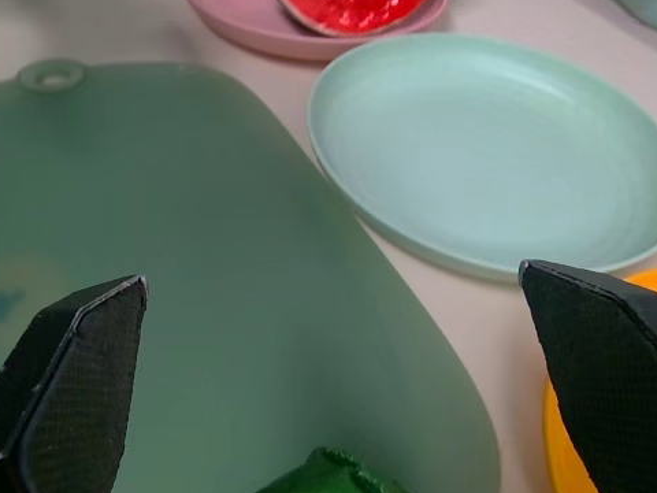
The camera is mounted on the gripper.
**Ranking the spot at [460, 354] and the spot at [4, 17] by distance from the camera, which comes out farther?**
The spot at [4, 17] lies farther out.

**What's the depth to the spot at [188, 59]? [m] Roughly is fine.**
It's roughly 0.34 m from the lens.

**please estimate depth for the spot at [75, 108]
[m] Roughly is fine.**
About 0.29 m from the camera.

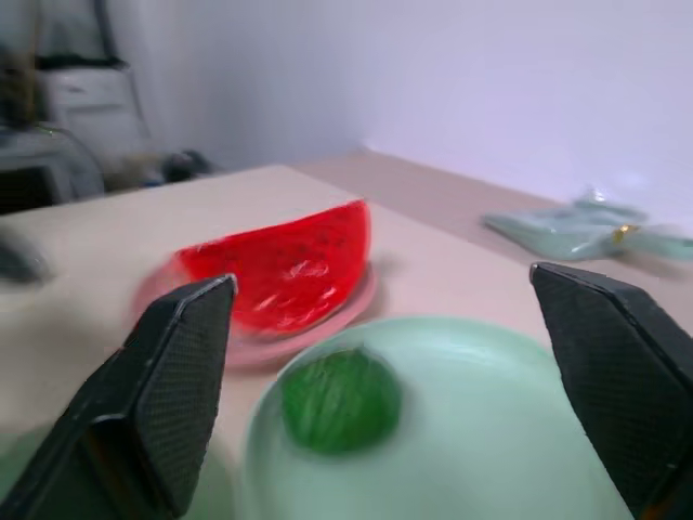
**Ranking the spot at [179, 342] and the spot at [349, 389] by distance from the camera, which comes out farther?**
The spot at [349, 389] lies farther out.

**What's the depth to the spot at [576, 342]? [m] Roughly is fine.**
It's roughly 0.08 m from the lens.

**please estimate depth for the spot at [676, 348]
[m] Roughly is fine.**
About 0.06 m from the camera.

